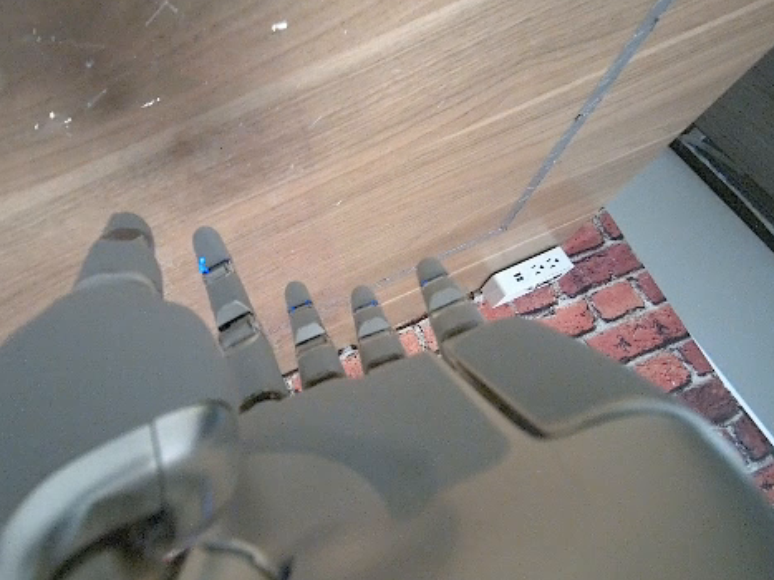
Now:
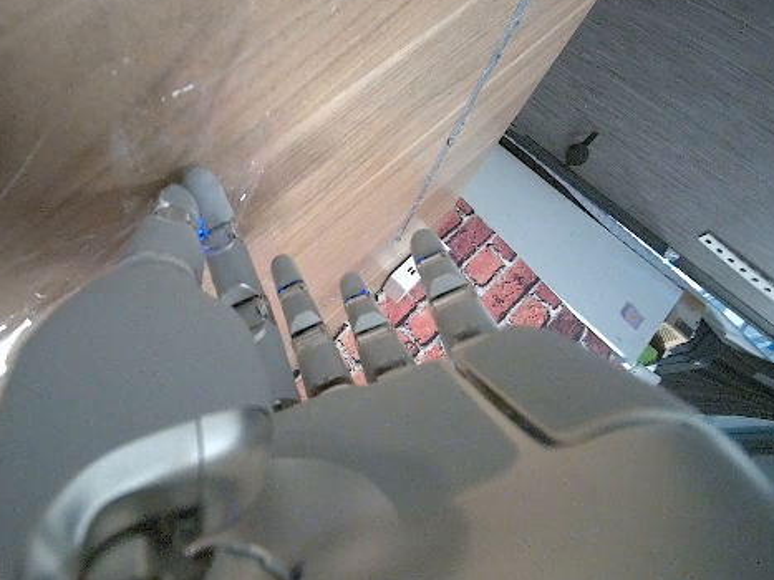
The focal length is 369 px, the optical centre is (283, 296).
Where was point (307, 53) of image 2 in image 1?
out of view
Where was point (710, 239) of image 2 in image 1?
out of view
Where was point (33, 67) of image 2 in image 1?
out of view
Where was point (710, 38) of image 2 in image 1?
out of view
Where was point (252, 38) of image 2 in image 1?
out of view
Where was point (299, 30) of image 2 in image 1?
out of view
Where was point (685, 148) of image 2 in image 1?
out of view
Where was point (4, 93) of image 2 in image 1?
out of view
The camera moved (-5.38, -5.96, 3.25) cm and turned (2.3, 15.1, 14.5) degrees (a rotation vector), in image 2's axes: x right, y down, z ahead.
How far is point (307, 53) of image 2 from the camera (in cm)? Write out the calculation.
In image 1: out of view, so can't triangulate
Estimated depth ≈ 12.7 cm
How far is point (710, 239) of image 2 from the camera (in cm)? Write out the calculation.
In image 1: out of view, so can't triangulate
Estimated depth ≈ 136.8 cm
